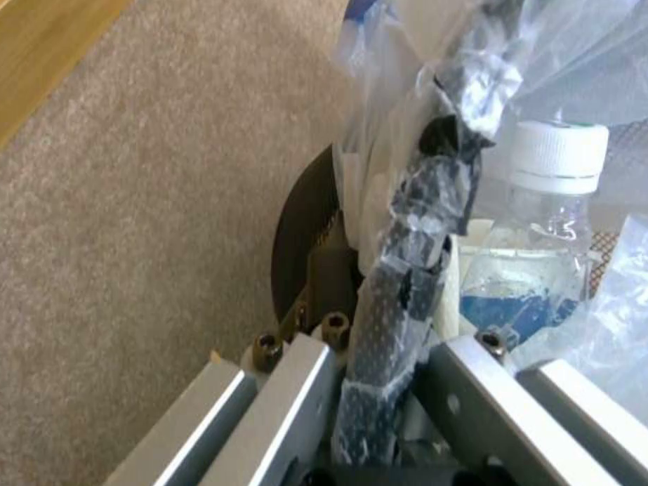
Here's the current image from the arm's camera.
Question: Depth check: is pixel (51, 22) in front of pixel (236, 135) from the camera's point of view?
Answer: Yes.

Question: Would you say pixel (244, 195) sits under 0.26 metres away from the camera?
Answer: No.

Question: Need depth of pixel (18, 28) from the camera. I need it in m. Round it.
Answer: About 0.25 metres.

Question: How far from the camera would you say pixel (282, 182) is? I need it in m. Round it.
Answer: About 0.39 metres.

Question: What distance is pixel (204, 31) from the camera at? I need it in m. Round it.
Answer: About 0.38 metres.

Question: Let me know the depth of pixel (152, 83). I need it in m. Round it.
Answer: About 0.35 metres.

